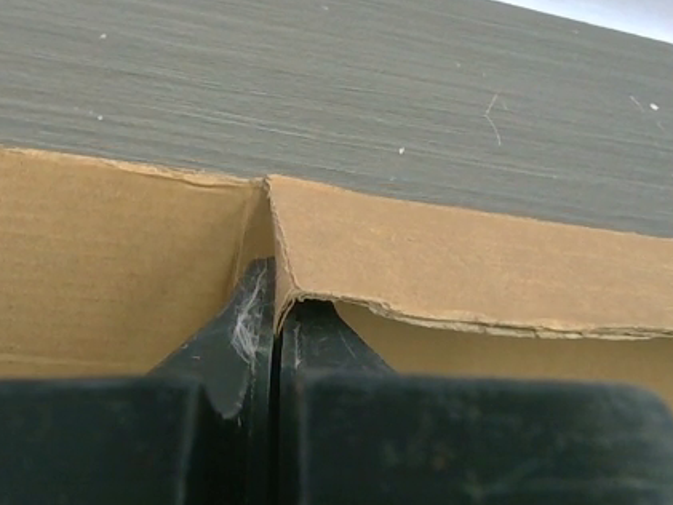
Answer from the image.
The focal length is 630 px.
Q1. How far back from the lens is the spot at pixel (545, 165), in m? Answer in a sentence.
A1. The spot at pixel (545, 165) appears at a camera distance of 0.440 m.

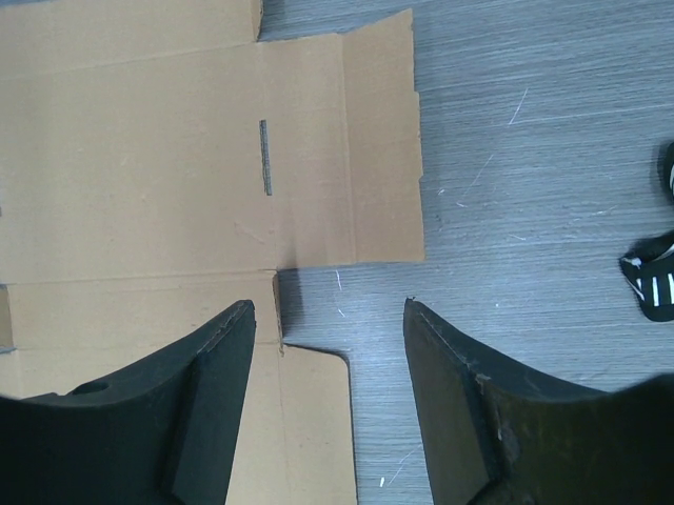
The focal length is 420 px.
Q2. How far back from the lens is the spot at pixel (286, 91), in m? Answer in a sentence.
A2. The spot at pixel (286, 91) appears at a camera distance of 0.324 m.

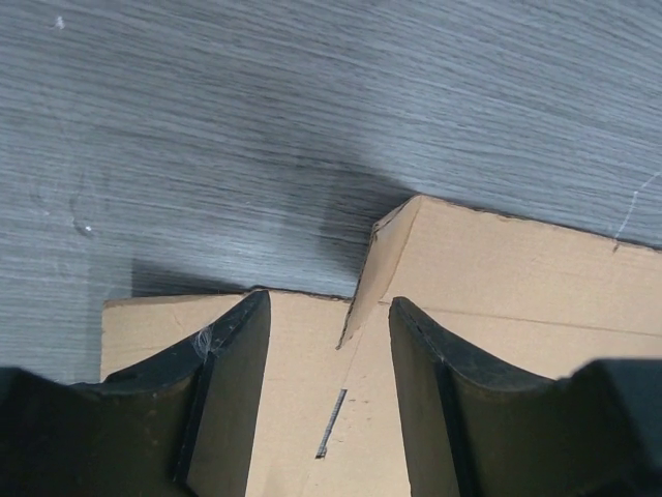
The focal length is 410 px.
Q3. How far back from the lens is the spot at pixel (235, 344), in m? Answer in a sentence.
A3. The spot at pixel (235, 344) appears at a camera distance of 0.098 m.

